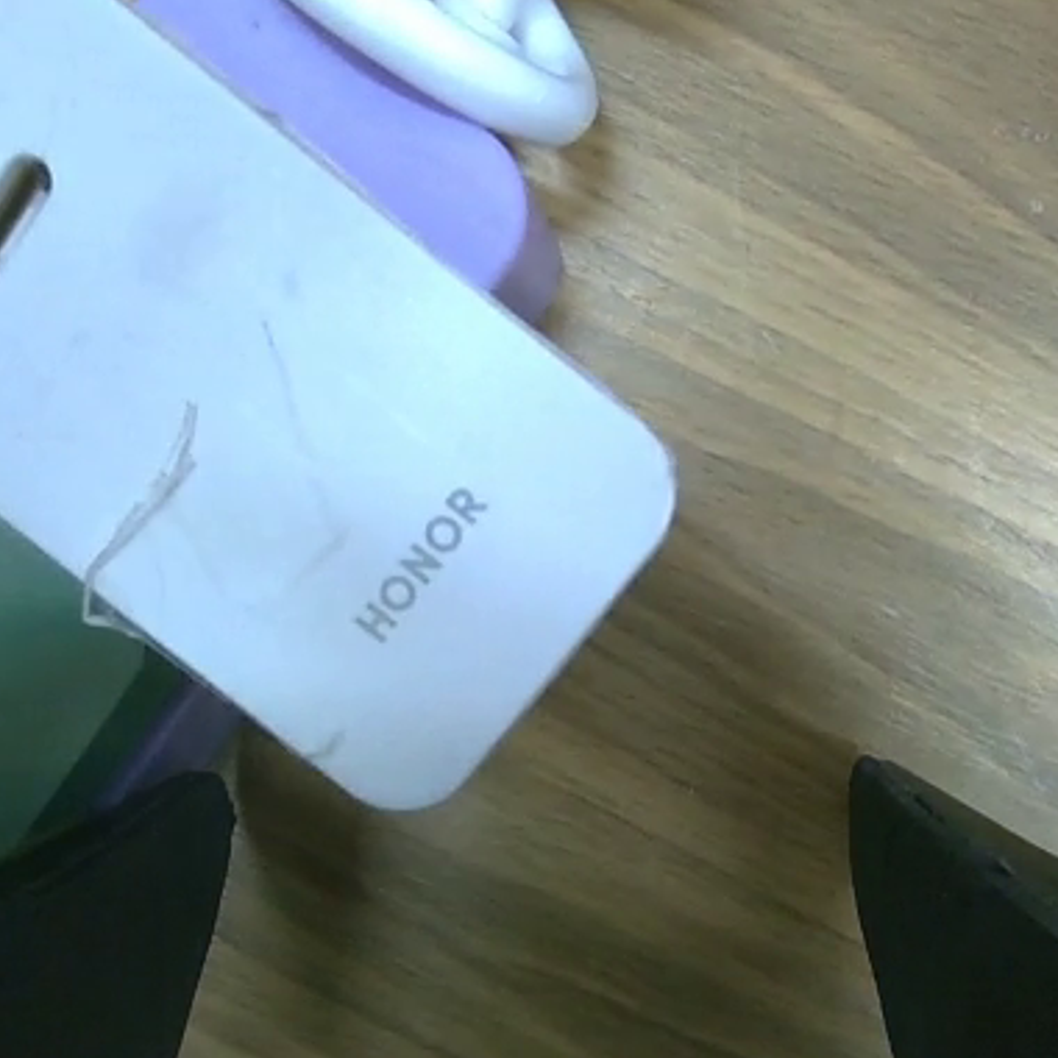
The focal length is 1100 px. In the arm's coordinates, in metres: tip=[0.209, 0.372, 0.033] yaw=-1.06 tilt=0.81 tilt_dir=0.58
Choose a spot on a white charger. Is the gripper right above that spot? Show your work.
White charger: pixel (132, 316)
Spot straight below the gripper: (538, 785)
Offset right in the image ≈ -0.015 m
Offset up in the image ≈ 0.045 m
Image right, in the arm's axes = (cos(yaw), sin(yaw)) = (cos(-1.06), sin(-1.06)) = (0.489, -0.872)
Image up, in the arm's axes = (-sin(yaw), cos(yaw)) = (0.872, 0.489)
Move = offset right · image right + offset up · image up = -0.015 · (0.489, -0.872) + 0.045 · (0.872, 0.489) = (0.032, 0.035) m
Target = tip + move = (0.209, 0.372) + (0.032, 0.035) = (0.241, 0.407) m
Length of the move = √(0.032² + 0.035²) = 0.047 m
Lined up (within 0.02 m)? 0.047 ≥ 0.02, so no
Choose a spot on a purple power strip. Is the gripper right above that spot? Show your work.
Purple power strip: pixel (430, 168)
Spot straight below the gripper: (538, 785)
Offset right in the image ≈ -0.006 m
Offset up in the image ≈ 0.071 m
Image right, in the arm's axes = (cos(yaw), sin(yaw)) = (cos(-1.06), sin(-1.06)) = (0.489, -0.872)
Image up, in the arm's axes = (-sin(yaw), cos(yaw)) = (0.872, 0.489)
Move = offset right · image right + offset up · image up = -0.006 · (0.489, -0.872) + 0.071 · (0.872, 0.489) = (0.059, 0.040) m
Target = tip + move = (0.209, 0.372) + (0.059, 0.040) = (0.268, 0.412) m
Length of the move = √(0.059² + 0.040²) = 0.071 m
Lined up (within 0.02 m)? 0.071 ≥ 0.02, so no
